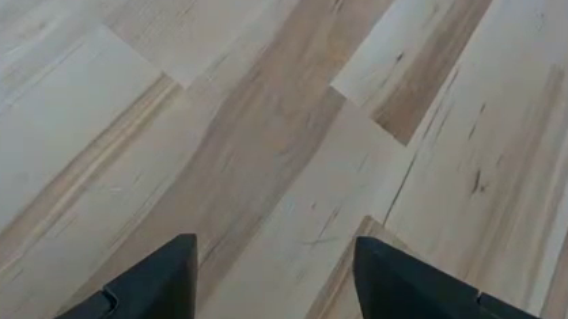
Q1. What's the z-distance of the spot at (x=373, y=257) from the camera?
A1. 10 centimetres

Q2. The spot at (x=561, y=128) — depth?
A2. 25 centimetres

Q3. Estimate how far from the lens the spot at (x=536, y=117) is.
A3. 24 centimetres

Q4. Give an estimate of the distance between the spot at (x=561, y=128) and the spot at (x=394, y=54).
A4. 10 centimetres

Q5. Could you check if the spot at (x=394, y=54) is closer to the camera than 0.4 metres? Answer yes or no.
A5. Yes

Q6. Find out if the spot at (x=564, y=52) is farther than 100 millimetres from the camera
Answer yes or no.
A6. Yes

